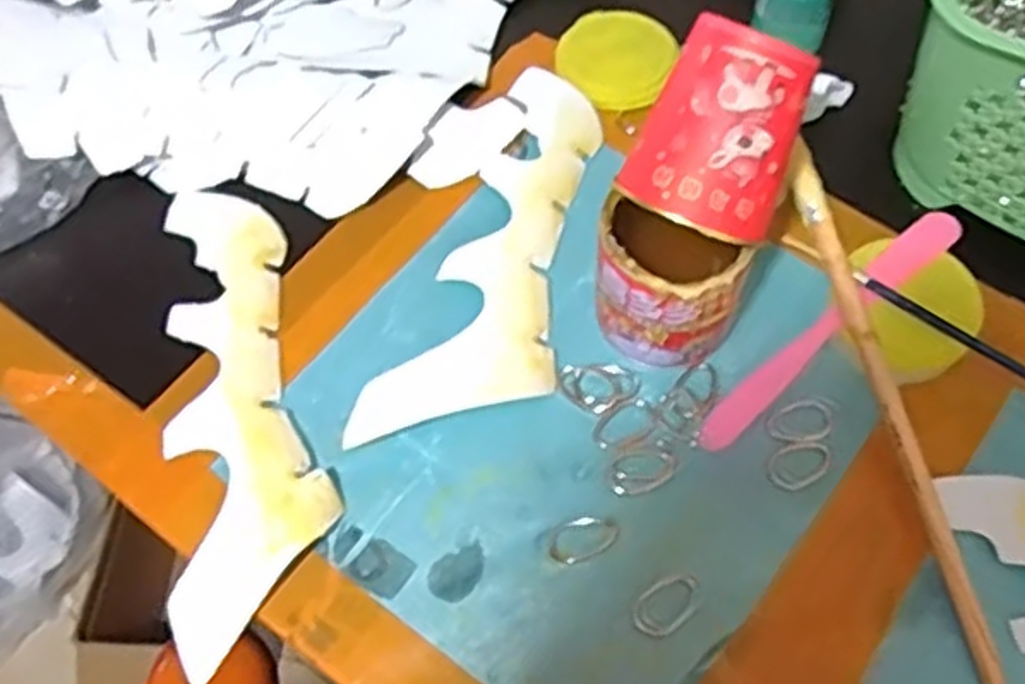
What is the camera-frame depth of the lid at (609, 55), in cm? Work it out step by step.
Opposite edges: (554, 51), (680, 51)
Physical size parallel to the image plane ≈ 6.8 cm
Size in pixels = 680 - 554 = 126 px
Focal length ≈ 990 px
Depth = focal length × physical size / size in pixels = 990 × 6.8 / 126 = 53.4 cm
